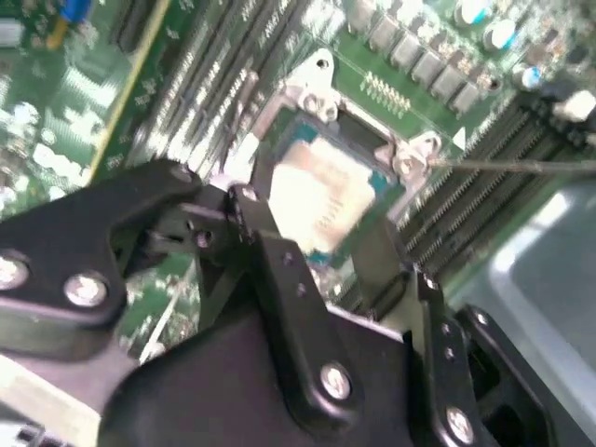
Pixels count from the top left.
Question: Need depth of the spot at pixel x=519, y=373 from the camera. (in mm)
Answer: 94

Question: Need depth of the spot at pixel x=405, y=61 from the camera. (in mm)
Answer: 142

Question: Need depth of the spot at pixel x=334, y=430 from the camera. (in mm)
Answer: 58

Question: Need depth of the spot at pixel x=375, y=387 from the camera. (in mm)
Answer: 73

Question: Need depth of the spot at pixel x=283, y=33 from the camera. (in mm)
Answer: 140

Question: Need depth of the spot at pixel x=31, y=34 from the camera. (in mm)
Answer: 121

